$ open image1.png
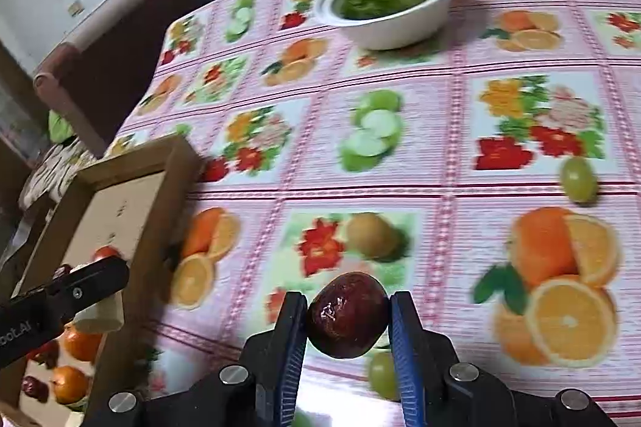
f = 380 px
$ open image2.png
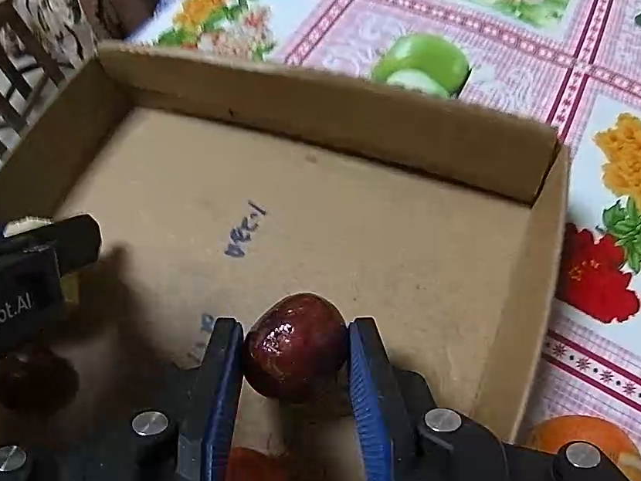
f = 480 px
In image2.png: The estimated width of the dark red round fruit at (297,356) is 2.9 centimetres.
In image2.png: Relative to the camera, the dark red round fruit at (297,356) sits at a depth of 10.7 centimetres.
